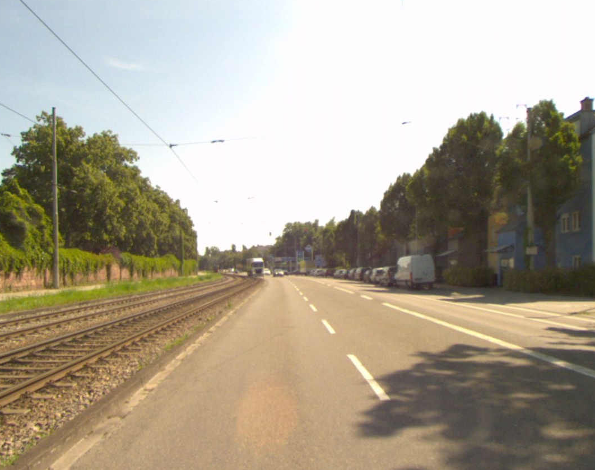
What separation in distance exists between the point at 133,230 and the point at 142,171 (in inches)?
314

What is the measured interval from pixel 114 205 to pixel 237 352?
136 ft

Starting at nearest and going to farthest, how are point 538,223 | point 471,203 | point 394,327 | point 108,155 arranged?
point 394,327 < point 538,223 < point 471,203 < point 108,155

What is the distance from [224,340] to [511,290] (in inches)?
1000

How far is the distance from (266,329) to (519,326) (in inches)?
270

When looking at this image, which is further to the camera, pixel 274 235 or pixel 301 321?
pixel 274 235

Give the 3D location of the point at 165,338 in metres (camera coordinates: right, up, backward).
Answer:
(-3.19, -2.51, -12.02)

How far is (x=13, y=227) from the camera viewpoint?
27773mm

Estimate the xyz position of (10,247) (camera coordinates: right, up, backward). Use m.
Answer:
(-15.70, -0.74, -27.28)

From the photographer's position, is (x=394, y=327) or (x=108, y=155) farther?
(x=108, y=155)

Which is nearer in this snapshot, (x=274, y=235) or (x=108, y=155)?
(x=108, y=155)

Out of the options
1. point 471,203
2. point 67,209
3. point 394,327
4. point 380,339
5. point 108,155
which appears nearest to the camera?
point 380,339

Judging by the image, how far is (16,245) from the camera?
27.9 metres

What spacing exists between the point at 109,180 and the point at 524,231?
37.5 metres

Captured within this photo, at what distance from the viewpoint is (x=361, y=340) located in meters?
11.4

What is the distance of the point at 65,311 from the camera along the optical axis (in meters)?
19.4

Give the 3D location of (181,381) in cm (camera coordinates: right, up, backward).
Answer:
(-176, -221, -744)

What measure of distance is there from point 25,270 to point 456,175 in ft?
97.6

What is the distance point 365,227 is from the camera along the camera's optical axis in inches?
3157

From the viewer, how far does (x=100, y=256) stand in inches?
1659

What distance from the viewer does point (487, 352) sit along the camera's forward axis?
952 centimetres

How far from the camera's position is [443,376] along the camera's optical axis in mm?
7552

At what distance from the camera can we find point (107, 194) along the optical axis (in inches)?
1856
